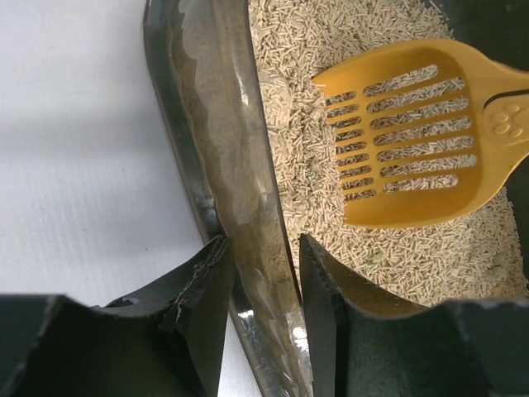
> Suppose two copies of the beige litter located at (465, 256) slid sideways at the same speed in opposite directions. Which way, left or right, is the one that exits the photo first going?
Right
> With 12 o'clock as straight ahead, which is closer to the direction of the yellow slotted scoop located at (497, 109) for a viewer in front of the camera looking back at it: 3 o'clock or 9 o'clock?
9 o'clock
